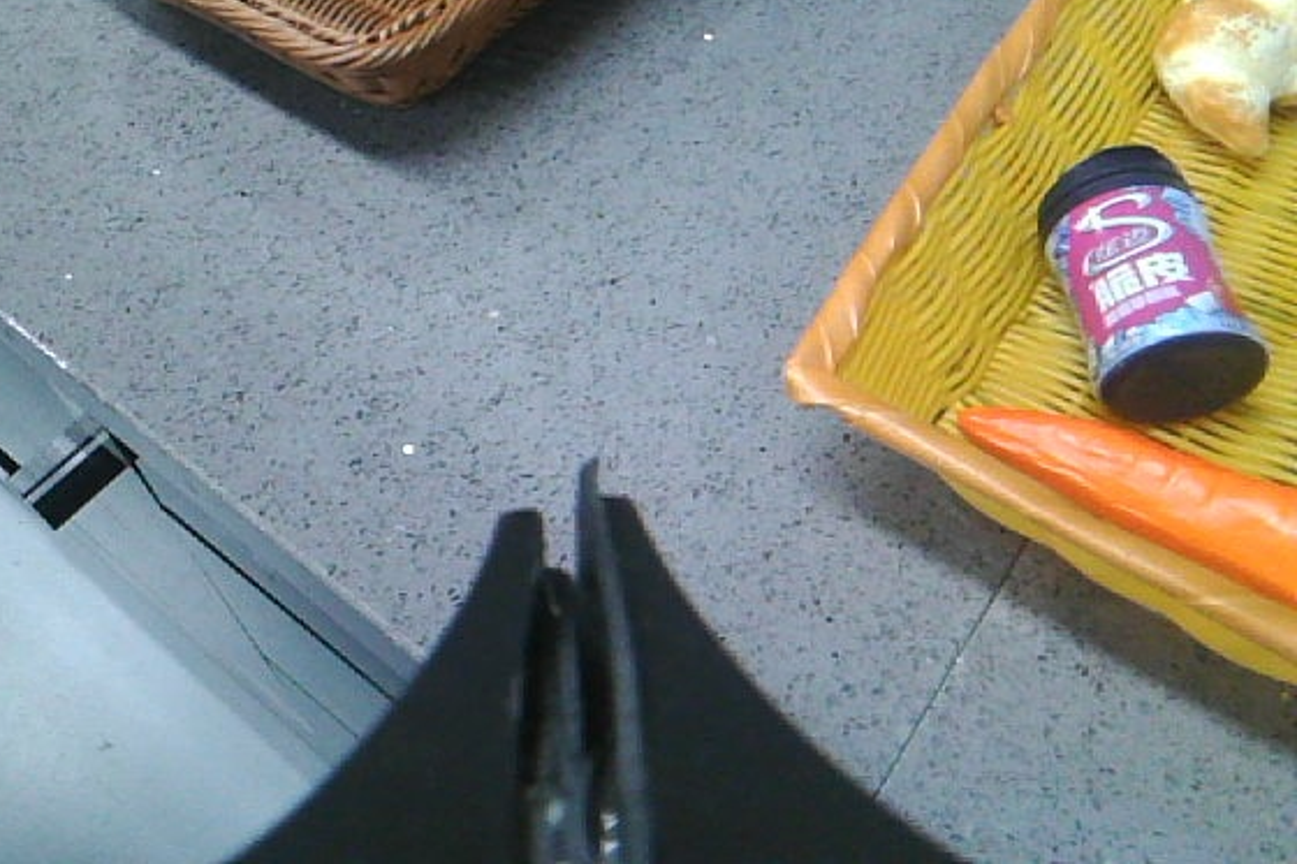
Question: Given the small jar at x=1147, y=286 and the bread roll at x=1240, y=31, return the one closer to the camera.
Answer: the small jar

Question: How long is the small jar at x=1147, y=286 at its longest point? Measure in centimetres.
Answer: 8.8 cm

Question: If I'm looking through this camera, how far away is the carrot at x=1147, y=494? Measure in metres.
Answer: 0.318 m

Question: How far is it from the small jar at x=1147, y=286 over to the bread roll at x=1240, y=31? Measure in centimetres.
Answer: 13.5 cm

